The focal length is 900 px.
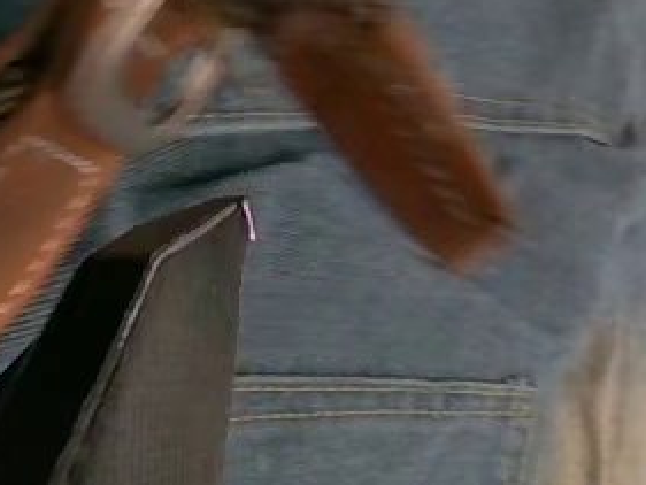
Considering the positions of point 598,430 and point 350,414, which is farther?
point 598,430

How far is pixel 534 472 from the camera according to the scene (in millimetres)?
307

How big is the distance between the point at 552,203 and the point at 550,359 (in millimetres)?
54

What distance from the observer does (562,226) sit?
0.296 m

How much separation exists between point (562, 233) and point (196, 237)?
0.224m

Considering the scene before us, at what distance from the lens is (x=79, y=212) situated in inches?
5.22

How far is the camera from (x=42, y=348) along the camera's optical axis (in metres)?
0.074

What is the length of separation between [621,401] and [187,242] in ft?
1.038

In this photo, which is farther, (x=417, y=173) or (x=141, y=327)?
(x=417, y=173)

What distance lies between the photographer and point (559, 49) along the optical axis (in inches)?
12.27

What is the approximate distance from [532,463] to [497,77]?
13.0cm

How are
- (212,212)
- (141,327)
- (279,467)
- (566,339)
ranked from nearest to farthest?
1. (141,327)
2. (212,212)
3. (279,467)
4. (566,339)

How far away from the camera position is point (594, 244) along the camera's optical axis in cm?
30.7

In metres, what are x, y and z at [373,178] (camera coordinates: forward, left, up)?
(0.111, -0.006, 0.008)

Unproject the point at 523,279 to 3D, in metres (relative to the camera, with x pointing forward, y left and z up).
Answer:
(0.287, -0.064, -0.012)

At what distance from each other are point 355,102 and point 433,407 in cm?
17.4

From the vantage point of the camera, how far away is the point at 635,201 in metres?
0.329

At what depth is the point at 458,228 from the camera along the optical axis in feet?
0.360

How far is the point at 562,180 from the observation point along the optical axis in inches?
11.82

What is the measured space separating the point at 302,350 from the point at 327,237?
28 mm

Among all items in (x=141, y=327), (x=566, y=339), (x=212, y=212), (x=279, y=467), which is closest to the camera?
(x=141, y=327)

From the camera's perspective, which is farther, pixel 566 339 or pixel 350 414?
pixel 566 339

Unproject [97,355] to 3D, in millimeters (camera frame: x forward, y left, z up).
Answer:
(72, 17, -8)
